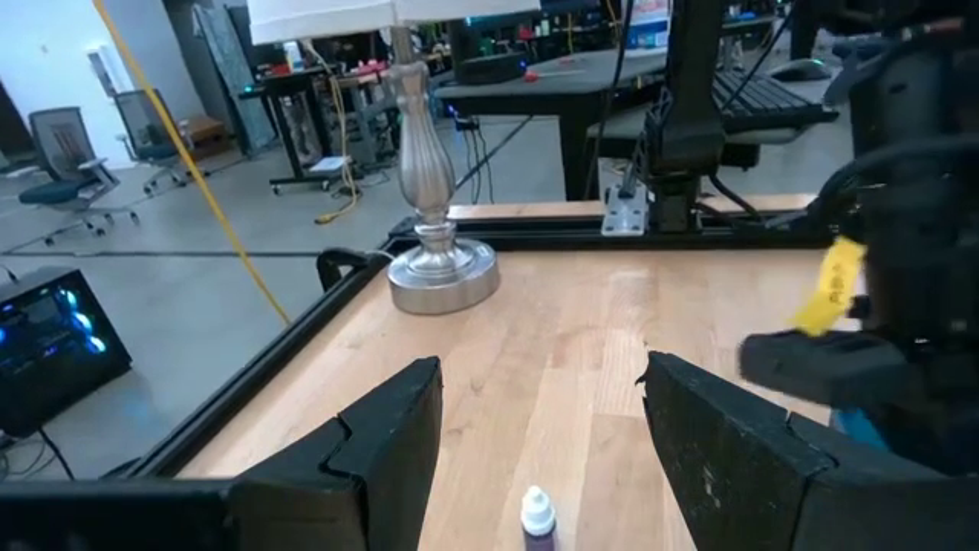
the purple bottle located at [536, 515] up/down offset (gripper frame) ... 15 centimetres down
